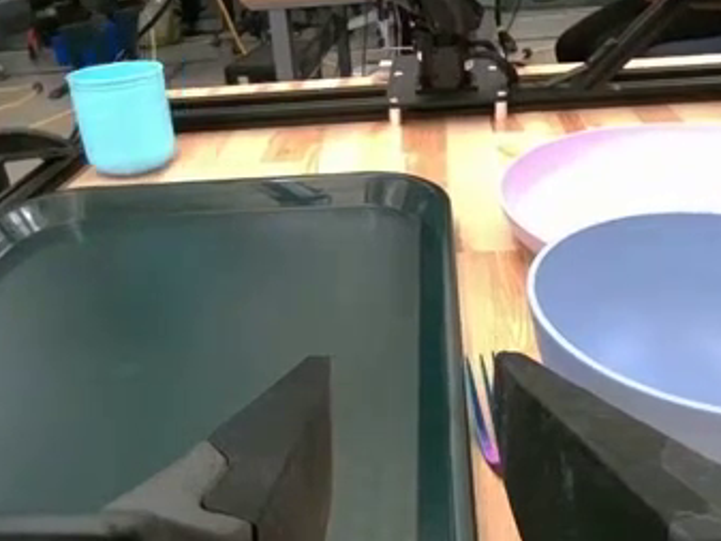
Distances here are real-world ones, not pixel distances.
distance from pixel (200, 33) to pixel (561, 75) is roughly 399.4 cm
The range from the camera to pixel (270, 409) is 8.3 cm.
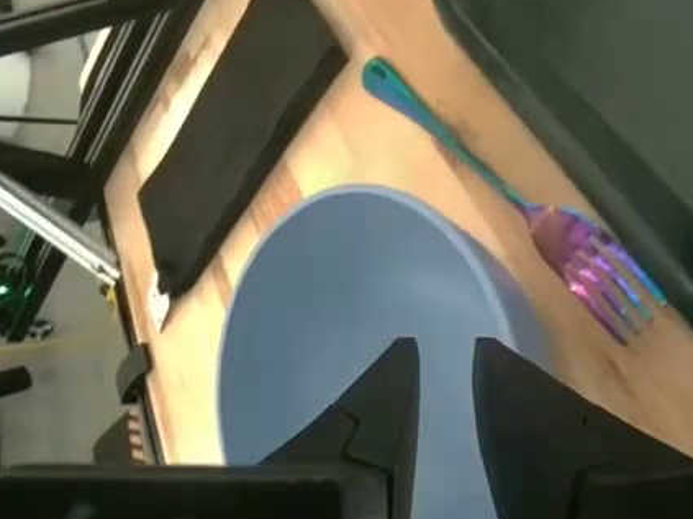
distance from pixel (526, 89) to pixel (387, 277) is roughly 9.8 cm
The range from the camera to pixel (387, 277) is 23.2 cm.
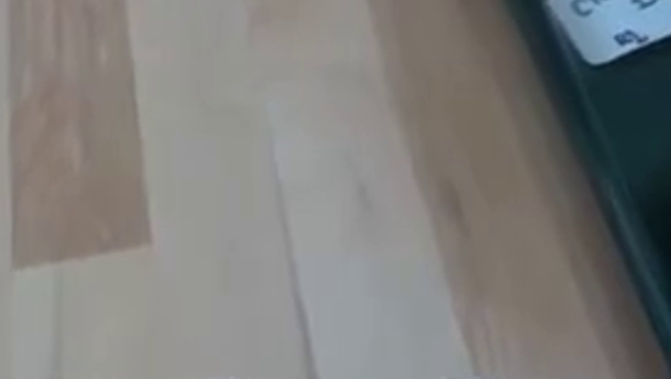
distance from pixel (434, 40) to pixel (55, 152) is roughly 14.1 cm
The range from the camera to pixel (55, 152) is 27.4 cm.
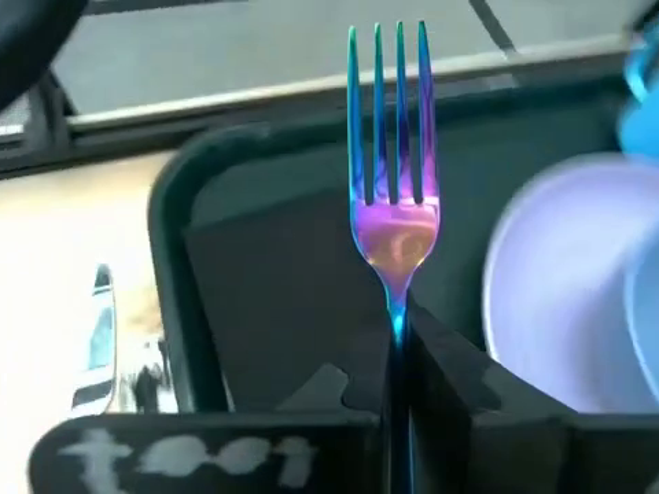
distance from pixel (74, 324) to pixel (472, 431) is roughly 26.0 cm
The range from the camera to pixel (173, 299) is 24.6 cm.
